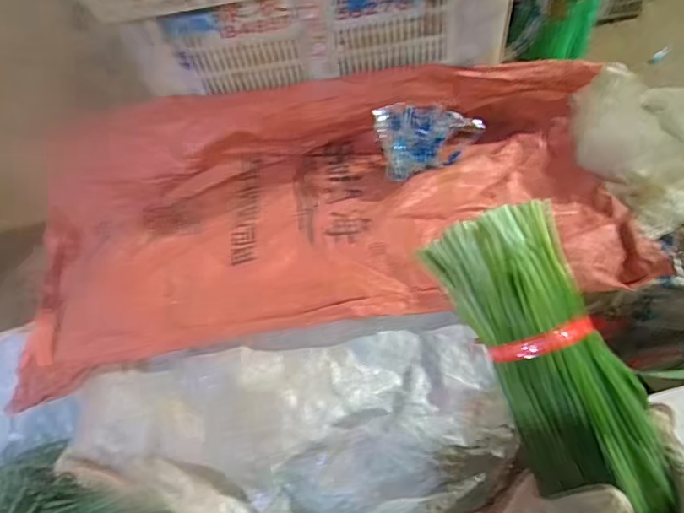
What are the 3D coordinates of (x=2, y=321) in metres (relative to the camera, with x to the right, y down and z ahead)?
(-0.881, 0.170, 1.350)

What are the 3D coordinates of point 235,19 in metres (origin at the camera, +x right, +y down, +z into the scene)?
(-0.159, -0.353, 0.775)

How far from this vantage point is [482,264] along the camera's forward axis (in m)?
0.375

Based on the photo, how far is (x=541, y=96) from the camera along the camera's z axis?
85.5 cm

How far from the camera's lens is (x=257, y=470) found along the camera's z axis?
0.648 m

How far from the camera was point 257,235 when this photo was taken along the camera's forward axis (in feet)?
2.553

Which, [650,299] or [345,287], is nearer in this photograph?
[345,287]

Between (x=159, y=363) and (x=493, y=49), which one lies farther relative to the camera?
(x=493, y=49)

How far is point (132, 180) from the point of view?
0.890 meters

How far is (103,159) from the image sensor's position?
0.880m

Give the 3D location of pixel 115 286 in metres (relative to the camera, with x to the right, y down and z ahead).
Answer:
(-0.333, 0.044, 0.765)

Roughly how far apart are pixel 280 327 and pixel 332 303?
0.248 feet

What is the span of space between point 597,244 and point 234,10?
61.5 centimetres

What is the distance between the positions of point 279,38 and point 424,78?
23.9 cm

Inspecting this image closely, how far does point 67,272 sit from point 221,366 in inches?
15.65

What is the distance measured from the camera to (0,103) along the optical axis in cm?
193.1

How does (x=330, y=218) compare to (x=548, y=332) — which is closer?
(x=548, y=332)

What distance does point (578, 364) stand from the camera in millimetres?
353

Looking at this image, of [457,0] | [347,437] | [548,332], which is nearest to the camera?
[548,332]

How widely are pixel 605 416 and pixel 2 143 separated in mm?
2205

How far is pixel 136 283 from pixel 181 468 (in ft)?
0.909

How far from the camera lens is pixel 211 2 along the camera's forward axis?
2.431 ft

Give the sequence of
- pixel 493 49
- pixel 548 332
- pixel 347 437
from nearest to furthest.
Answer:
pixel 548 332
pixel 347 437
pixel 493 49
